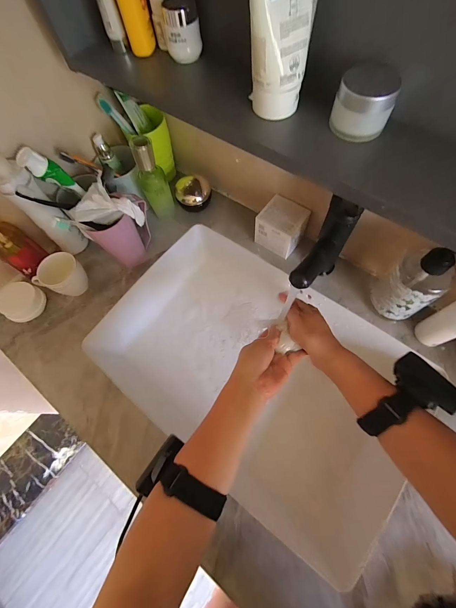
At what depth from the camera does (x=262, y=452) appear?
0.453m

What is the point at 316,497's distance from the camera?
1.364 feet

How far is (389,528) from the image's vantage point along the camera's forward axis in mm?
342

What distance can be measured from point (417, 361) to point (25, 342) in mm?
608

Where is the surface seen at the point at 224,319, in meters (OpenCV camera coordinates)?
(-0.008, 0.034, 0.590)

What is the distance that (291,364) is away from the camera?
0.384 meters

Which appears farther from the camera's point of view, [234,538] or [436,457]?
[234,538]

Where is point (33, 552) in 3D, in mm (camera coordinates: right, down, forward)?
(-858, 1097, 1205)

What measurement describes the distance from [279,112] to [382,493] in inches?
19.84

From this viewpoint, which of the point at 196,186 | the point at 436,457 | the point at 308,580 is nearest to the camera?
the point at 436,457

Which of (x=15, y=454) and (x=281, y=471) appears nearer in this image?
(x=281, y=471)

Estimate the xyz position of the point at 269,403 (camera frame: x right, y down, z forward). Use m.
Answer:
(0.073, 0.176, 0.481)

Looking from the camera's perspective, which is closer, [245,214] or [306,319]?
[306,319]

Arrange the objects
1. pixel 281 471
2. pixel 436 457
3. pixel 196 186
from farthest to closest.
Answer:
1. pixel 196 186
2. pixel 281 471
3. pixel 436 457

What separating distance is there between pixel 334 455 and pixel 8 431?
5.344 feet

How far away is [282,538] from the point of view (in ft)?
1.288

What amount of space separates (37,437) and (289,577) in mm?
1433

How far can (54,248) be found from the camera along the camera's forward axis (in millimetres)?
559

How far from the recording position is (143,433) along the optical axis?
412mm

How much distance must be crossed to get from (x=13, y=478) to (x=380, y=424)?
1640 millimetres

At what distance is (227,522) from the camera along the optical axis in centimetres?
36.2

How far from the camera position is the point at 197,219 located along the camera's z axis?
571 millimetres

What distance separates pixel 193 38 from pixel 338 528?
667 mm
